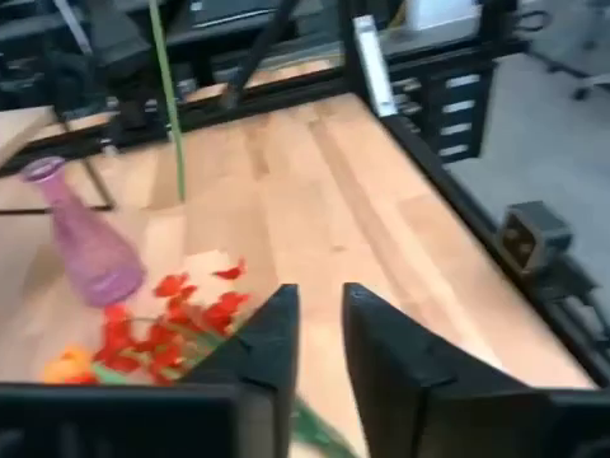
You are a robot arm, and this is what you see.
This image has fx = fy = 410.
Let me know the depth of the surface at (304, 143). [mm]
The surface at (304, 143) sits about 583 mm away.
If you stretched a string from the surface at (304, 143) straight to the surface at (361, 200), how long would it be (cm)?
Roughly 15.7 cm in a straight line.
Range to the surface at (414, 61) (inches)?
Somewhere near 27.1 in.
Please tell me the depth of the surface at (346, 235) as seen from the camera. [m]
The camera is 0.430 m from the surface at (346, 235).
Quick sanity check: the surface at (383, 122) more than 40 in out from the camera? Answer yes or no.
no
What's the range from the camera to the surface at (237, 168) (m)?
That's 0.557 m.
